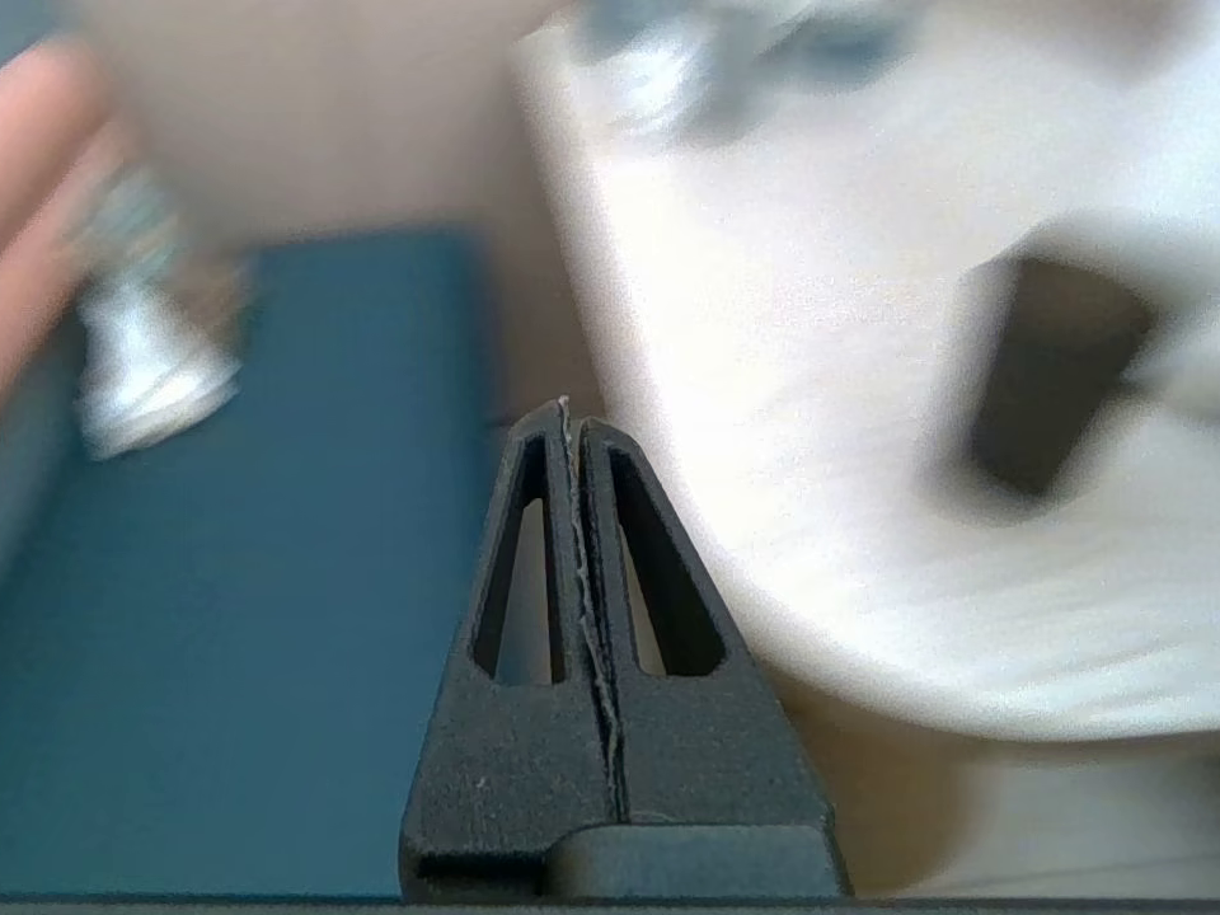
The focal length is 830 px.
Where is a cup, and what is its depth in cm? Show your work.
Position in the image: (1056, 374)
Endpoints: (1016, 497), (1093, 265)
Apparent size = sqrt((1093 - 1016)^2 + (497 - 265)^2) = 244 px
Physical size: about 11.1 cm
Distance = focal length * physical size / apparent size = 830 * 11.1 / 244 = 37.8 cm
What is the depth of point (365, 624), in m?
0.789
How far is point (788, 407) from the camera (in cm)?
48.0
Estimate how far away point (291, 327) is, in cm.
121.6
